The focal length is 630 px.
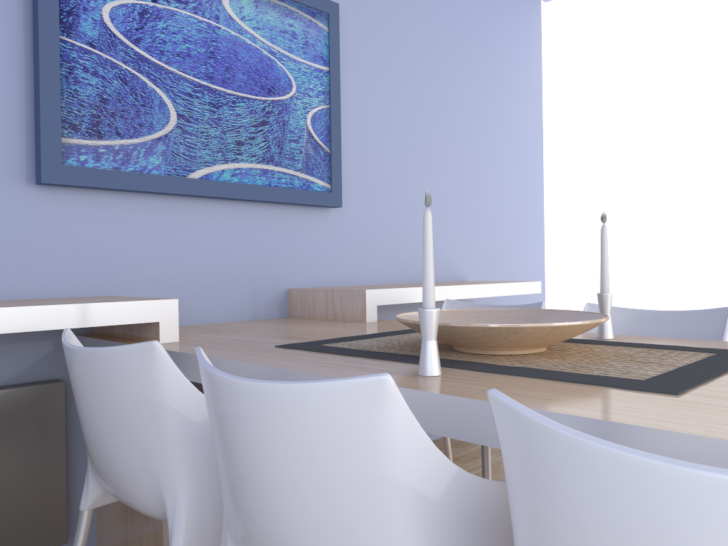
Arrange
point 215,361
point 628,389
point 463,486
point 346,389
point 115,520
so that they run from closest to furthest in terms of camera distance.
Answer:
point 346,389
point 463,486
point 628,389
point 215,361
point 115,520

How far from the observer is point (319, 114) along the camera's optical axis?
8.89 ft

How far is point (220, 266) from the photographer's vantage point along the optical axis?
95.8 inches

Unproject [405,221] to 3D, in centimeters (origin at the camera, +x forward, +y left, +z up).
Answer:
(321, -21, 26)

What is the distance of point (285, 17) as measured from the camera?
2.58m

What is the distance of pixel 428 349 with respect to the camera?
1.16 metres

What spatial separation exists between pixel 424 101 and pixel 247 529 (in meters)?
2.75

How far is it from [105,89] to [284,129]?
732mm

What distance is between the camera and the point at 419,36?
3302 mm

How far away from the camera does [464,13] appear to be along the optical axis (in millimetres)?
3589

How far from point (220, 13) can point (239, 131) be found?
0.44 meters

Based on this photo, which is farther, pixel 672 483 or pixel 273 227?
pixel 273 227

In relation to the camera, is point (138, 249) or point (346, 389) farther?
point (138, 249)

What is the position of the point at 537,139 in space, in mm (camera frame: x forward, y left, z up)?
(4166, -1149, 881)

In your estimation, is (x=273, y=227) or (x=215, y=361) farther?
(x=273, y=227)

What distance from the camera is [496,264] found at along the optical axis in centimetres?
380

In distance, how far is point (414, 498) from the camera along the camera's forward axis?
78cm

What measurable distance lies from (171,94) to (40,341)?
0.94 m

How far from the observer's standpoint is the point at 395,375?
1170 millimetres

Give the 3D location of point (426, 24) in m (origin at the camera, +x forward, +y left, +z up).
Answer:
(3.35, -0.33, 1.32)

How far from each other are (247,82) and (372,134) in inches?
30.8

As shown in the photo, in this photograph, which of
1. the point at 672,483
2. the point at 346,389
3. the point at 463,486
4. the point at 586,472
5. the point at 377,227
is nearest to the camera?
the point at 672,483

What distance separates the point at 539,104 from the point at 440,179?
1230mm
